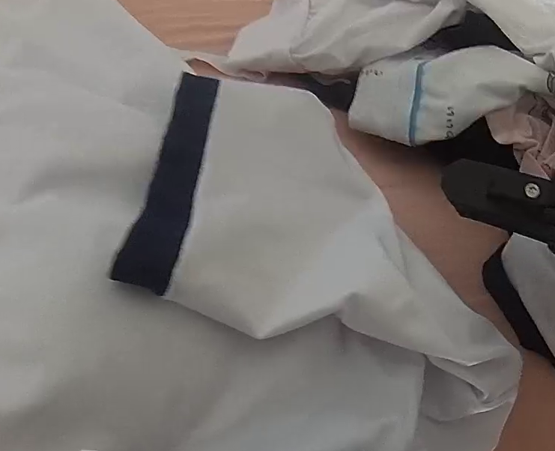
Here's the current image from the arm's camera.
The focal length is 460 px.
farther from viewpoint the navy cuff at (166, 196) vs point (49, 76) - point (49, 76)
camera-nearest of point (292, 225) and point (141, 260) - point (141, 260)
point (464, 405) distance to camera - 145mm
